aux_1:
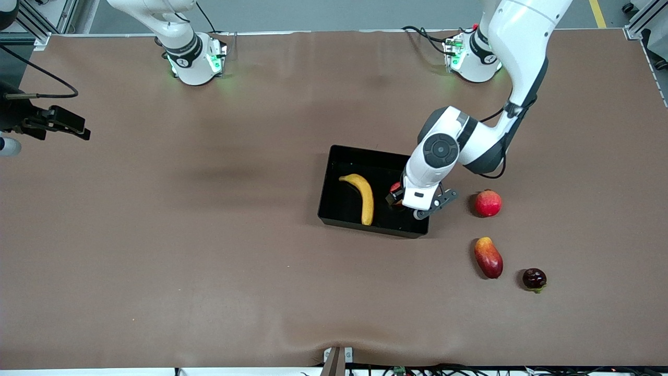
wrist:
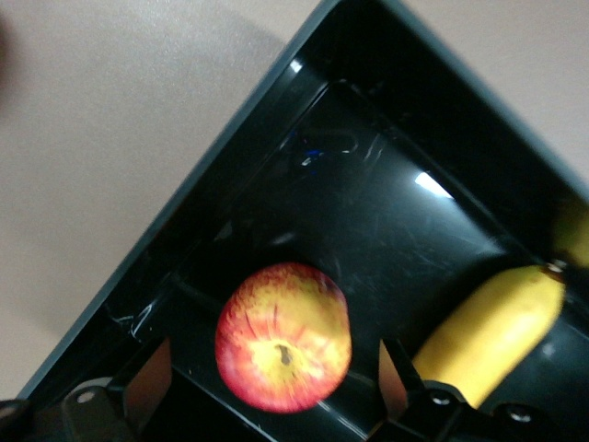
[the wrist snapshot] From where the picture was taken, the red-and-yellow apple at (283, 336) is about seventeen centimetres away.
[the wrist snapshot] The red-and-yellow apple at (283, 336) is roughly seven centimetres across.
